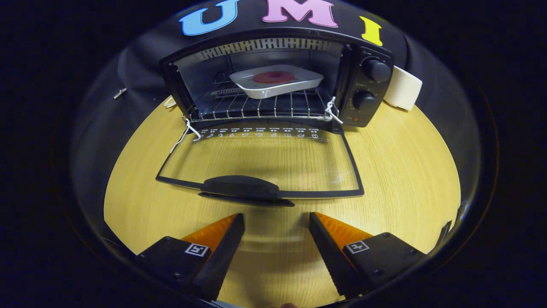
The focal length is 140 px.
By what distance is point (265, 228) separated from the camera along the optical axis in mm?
151

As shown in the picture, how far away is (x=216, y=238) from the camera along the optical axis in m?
0.087

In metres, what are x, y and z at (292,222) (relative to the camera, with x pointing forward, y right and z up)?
(0.153, 0.019, -0.087)

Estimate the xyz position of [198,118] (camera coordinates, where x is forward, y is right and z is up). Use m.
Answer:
(0.211, -0.139, 0.084)

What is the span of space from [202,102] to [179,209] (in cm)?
21.9

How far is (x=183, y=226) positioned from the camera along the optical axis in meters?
0.151

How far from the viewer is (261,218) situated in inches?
6.23

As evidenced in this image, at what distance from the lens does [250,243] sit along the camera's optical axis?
141 mm

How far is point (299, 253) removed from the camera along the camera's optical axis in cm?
13.0

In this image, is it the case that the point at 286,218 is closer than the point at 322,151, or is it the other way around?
the point at 286,218

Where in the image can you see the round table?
[406, 171]

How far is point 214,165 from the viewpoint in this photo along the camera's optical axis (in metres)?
0.203

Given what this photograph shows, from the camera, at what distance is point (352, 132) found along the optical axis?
227mm

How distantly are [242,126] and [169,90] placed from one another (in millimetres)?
155

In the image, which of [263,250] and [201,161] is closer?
[263,250]

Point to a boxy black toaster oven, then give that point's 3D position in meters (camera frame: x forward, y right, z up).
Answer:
(277,81), at (0.188, 0.001, 0.141)

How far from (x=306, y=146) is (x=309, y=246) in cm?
16.2

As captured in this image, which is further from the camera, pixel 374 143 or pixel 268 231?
pixel 374 143

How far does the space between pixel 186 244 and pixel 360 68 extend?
0.257m
